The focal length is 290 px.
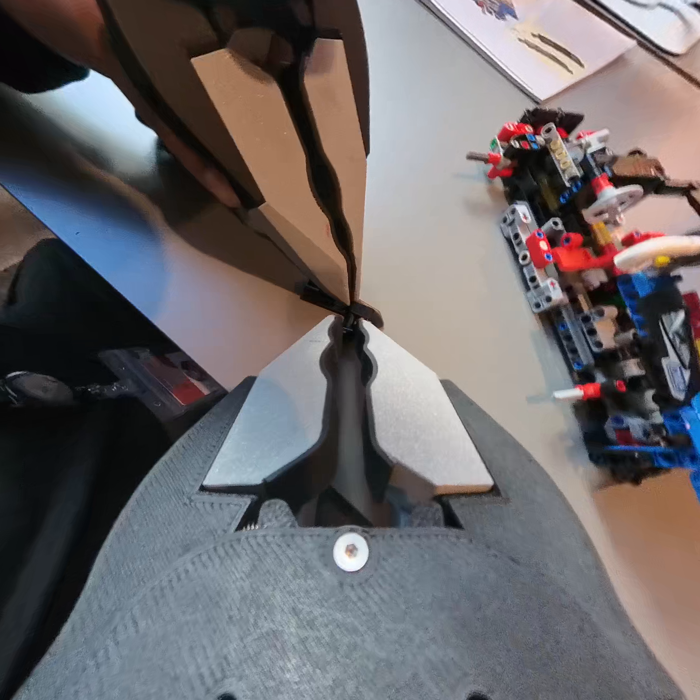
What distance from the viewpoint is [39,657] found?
0.096 m

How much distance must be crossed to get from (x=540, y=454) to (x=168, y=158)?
26.6 centimetres

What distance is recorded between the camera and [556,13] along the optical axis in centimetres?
32.1

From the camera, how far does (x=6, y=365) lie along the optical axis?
0.404 ft

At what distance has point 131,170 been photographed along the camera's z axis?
0.164 meters

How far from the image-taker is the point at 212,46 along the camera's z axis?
87 millimetres

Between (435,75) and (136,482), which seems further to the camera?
(435,75)

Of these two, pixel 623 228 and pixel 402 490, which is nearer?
pixel 402 490

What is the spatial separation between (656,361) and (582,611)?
131 millimetres

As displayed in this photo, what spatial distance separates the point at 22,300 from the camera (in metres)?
0.145

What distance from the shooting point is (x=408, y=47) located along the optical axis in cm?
25.4

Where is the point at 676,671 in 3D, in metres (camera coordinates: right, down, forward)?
(0.147, 0.145, 0.132)

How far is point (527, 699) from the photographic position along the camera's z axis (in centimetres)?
3.6

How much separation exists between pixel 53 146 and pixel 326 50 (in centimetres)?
16.1

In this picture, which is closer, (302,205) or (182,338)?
(302,205)

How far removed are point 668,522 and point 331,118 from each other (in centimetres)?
25.6

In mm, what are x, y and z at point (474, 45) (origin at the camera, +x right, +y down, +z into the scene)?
(115, -282, 272)
